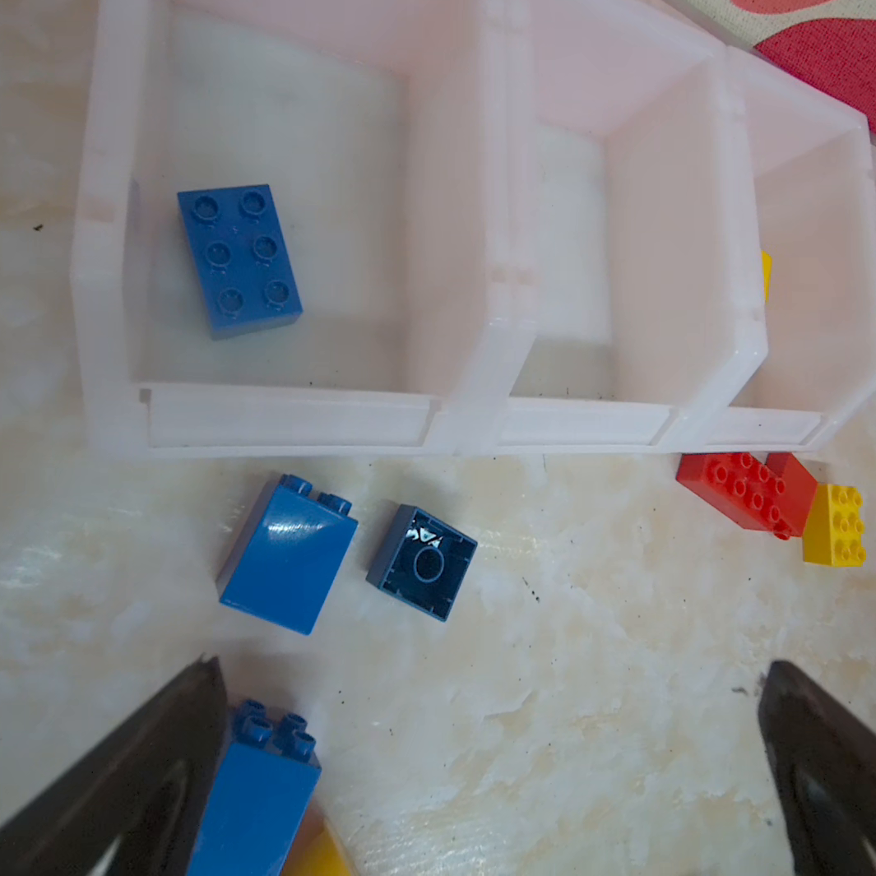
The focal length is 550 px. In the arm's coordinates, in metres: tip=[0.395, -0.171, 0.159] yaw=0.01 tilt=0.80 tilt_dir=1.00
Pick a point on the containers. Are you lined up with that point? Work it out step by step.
Containers: pixel (295, 419)
Where the gripper would land, going straight down: (335, 584)
Error right in the picture ~ -0.017 m
Error up in the picture ~ 0.052 m
Picture right, in the arm's axes = (cos(yaw), sin(yaw)) = (cos(0.01), sin(0.01)) = (1.000, 0.010)
Picture up, in the arm's axes = (-sin(yaw), cos(yaw)) = (-0.010, 1.000)
Move = error right * picture right + error up * picture up = -0.017 * (1.000, 0.010) + 0.052 * (-0.010, 1.000) = (-0.018, 0.052) m
Target = tip + move = (0.395, -0.171) + (-0.018, 0.052) = (0.377, -0.119) m
Length of the move = sqrt((-0.018)**2 + 0.052**2) = 0.055 m
Lined up (within 0.02 m)? 0.055 >= 0.02, so no
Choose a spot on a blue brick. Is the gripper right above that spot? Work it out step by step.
Blue brick: pixel (260, 785)
Where the gripper would land, going straight down: (335, 584)
Error right in the picture ~ -0.021 m
Error up in the picture ~ -0.054 m
Picture right, in the arm's axes = (cos(yaw), sin(yaw)) = (cos(0.01), sin(0.01)) = (1.000, 0.010)
Picture up, in the arm's axes = (-sin(yaw), cos(yaw)) = (-0.010, 1.000)
Move = error right * picture right + error up * picture up = -0.021 * (1.000, 0.010) + (-0.054) * (-0.010, 1.000) = (-0.020, -0.054) m
Target = tip + move = (0.395, -0.171) + (-0.020, -0.054) = (0.375, -0.225) m
Length of the move = sqrt((-0.020)**2 + (-0.054)**2) = 0.058 m
Lined up (within 0.02 m)? 0.058 >= 0.02, so no
